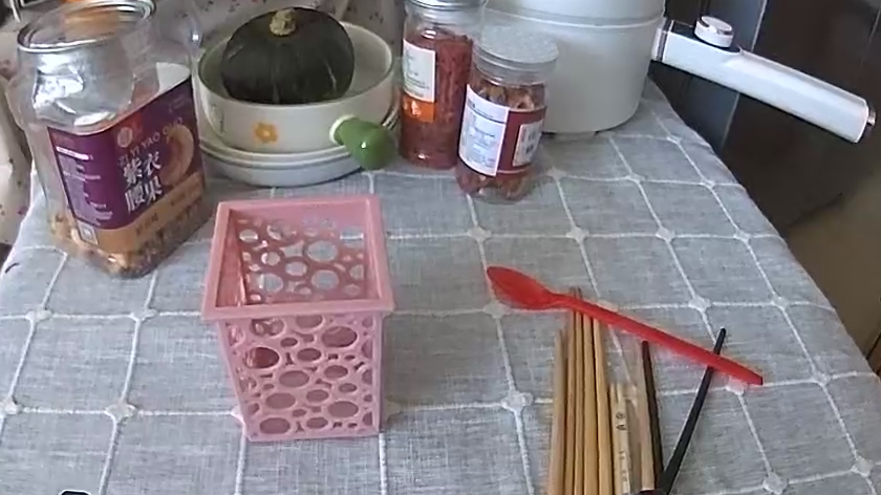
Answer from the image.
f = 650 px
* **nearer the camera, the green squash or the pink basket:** The pink basket
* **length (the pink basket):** 118 mm
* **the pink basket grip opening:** 71 mm
